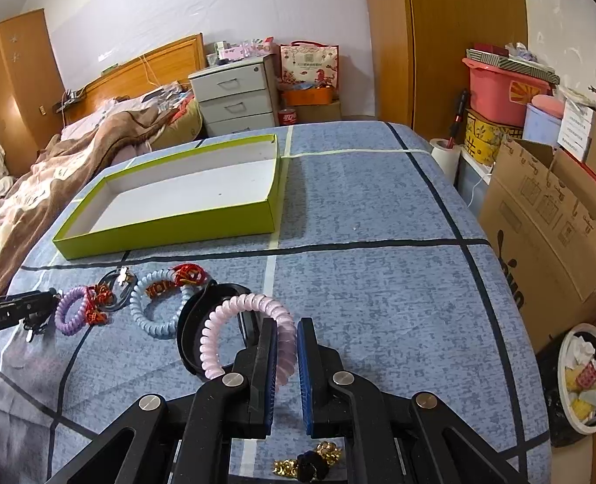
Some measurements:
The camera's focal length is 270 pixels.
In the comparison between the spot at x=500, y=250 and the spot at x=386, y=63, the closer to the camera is the spot at x=500, y=250.
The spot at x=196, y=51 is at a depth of 130.0 centimeters.
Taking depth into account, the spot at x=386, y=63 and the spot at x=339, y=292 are 136.0 centimeters apart.
